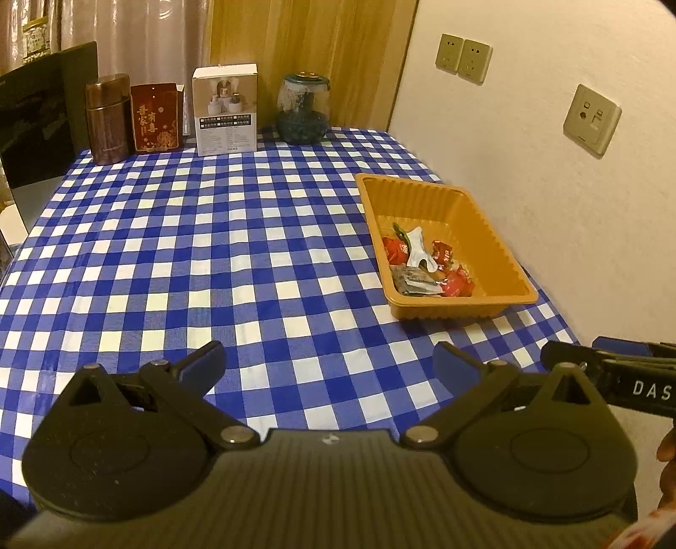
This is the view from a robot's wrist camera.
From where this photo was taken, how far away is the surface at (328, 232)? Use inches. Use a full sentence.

The distance between the camera and the surface at (328, 232) comes out to 19 inches.

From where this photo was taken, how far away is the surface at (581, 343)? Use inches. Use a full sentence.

The distance between the camera and the surface at (581, 343) comes out to 14 inches.

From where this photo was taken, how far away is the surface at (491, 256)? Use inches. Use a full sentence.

The distance between the camera and the surface at (491, 256) comes out to 17 inches.

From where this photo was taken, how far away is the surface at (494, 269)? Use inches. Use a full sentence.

The distance between the camera and the surface at (494, 269) comes out to 16 inches.

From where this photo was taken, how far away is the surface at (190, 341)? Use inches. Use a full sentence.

The distance between the camera and the surface at (190, 341) comes out to 12 inches.

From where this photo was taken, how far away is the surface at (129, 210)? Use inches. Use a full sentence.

The distance between the camera and the surface at (129, 210) comes out to 18 inches.

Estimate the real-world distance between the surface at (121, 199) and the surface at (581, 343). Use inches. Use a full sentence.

The Euclidean distance from the surface at (121, 199) to the surface at (581, 343) measures 32 inches.

